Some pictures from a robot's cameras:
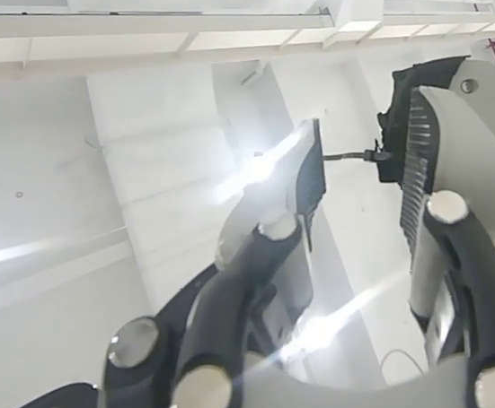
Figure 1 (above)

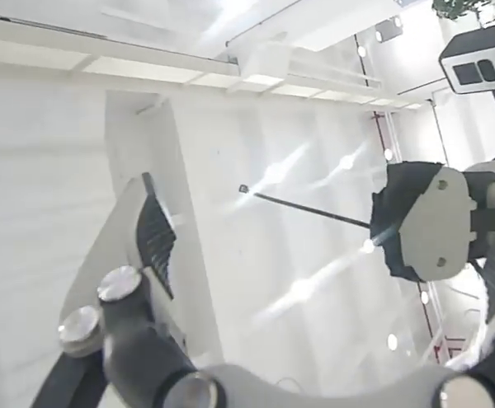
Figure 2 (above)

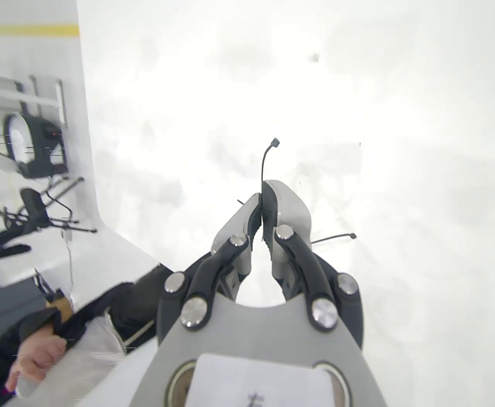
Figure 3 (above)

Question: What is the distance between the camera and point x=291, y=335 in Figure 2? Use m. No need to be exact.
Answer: Looks like 5.7 m.

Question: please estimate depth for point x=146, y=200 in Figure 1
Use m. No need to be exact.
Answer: Its depth is about 5.3 m.

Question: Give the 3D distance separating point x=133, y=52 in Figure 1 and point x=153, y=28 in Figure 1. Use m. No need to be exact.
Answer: Somewhere around 0.5 m.

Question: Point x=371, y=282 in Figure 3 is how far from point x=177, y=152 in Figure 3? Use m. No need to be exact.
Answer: Looks like 0.3 m.

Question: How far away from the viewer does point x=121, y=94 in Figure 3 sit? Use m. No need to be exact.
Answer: 0.3 m.

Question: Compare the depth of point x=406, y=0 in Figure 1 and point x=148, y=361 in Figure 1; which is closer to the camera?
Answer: The nearer one is point x=148, y=361 in Figure 1.

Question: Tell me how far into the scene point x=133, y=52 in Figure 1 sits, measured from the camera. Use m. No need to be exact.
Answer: Roughly 4.9 m from the viewpoint.

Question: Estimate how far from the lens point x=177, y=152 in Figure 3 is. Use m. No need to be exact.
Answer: 0.3 m, roughly.

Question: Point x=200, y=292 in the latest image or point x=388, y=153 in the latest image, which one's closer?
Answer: Point x=200, y=292 in the latest image is closer.

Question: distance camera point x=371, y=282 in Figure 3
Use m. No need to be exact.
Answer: Around 0.2 m.

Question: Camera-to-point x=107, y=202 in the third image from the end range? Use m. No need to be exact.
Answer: I'd say 5.1 m.

